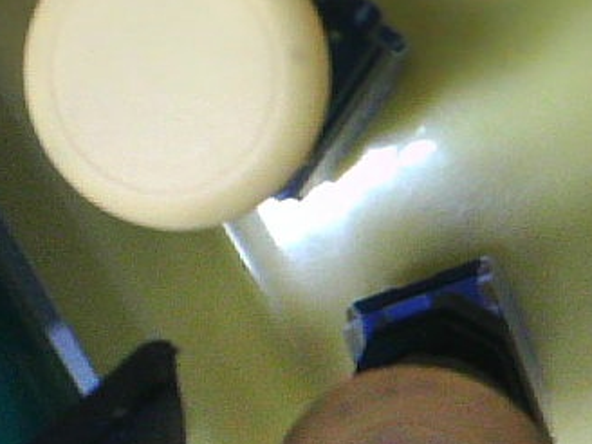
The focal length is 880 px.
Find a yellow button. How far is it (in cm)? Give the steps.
Position in the image: (177, 53)
Opposite edges: (24, 74), (329, 74)
Apparent size = 329 - 24 = 305 px
Physical size ≈ 3.9 cm
Depth = focal length · physical size / apparent size = 880 · 3.9 / 305 = 11.3 cm
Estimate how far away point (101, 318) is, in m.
0.156
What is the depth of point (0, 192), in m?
0.155
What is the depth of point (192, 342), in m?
0.169
